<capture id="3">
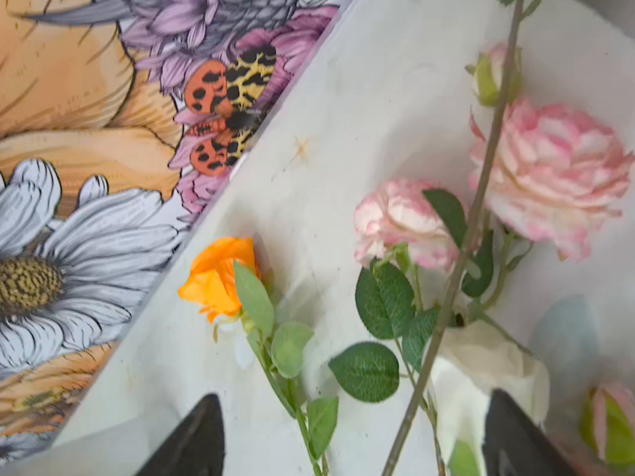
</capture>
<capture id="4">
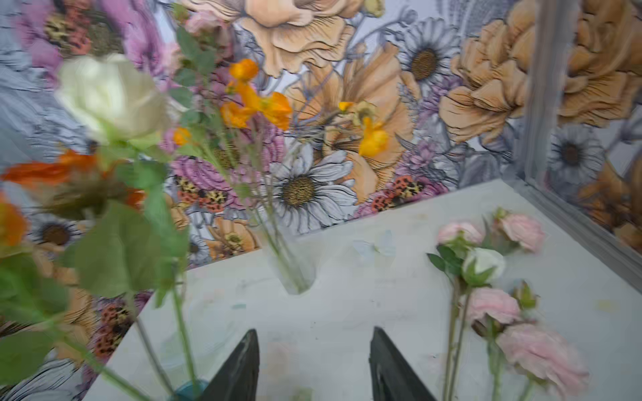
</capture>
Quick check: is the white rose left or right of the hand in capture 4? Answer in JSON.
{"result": "left"}

